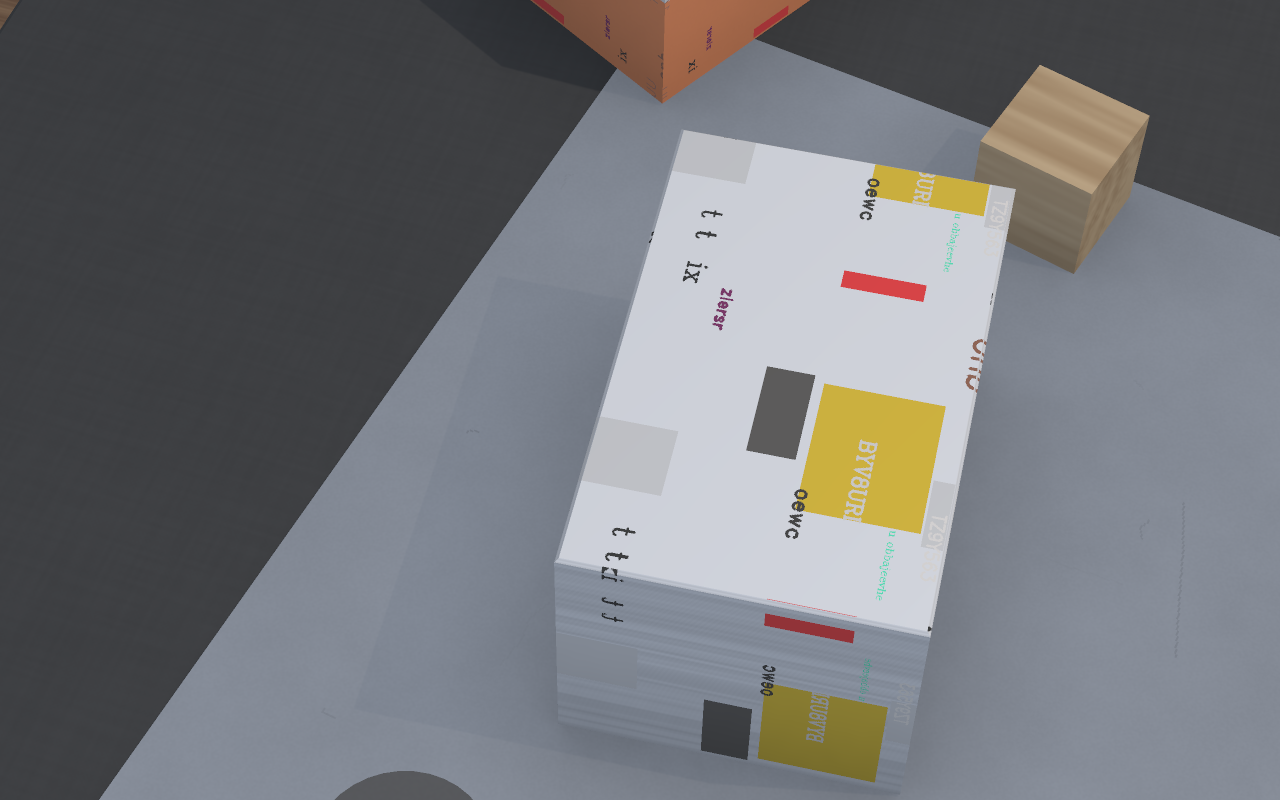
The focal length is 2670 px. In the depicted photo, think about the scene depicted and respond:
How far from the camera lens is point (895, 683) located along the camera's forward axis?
1.799 ft

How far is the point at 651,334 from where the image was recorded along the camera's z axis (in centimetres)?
57.4

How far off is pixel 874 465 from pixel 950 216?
0.231 feet

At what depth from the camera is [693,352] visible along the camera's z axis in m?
0.572

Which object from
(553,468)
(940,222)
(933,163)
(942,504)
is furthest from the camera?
(933,163)

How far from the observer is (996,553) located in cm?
62.4

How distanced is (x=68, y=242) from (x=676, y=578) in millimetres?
219

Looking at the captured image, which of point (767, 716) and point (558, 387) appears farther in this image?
point (558, 387)

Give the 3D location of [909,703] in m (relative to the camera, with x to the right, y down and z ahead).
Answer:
(0.056, 0.063, 0.554)

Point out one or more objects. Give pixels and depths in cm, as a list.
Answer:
- block (1062,165): 65.4 cm

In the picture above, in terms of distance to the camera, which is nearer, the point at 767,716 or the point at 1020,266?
the point at 767,716

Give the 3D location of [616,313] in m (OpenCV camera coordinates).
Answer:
(-0.006, -0.021, 0.664)

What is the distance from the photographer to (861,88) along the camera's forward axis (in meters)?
0.710

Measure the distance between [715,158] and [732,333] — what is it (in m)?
0.050

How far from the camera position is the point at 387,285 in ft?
2.195

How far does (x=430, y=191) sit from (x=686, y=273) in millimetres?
124

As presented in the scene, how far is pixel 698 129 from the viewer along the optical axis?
2.298 feet

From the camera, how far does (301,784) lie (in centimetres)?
58.6
